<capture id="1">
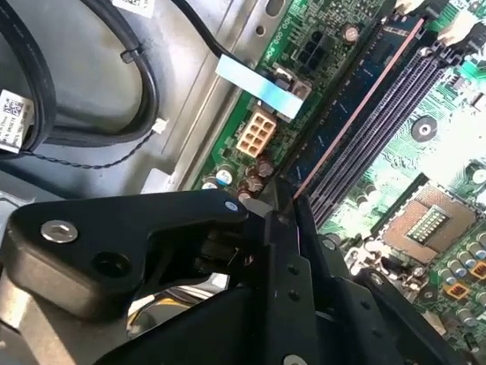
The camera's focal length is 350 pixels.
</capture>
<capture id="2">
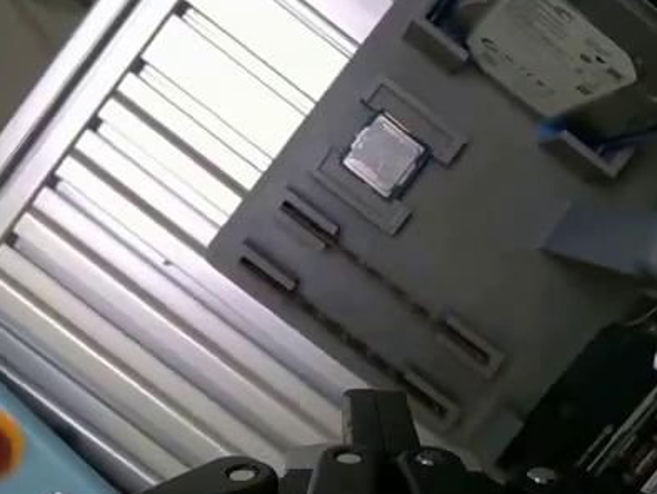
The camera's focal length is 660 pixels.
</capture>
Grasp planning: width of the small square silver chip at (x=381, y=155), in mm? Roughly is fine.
35
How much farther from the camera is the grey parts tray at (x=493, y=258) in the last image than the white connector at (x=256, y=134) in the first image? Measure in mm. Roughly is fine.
210
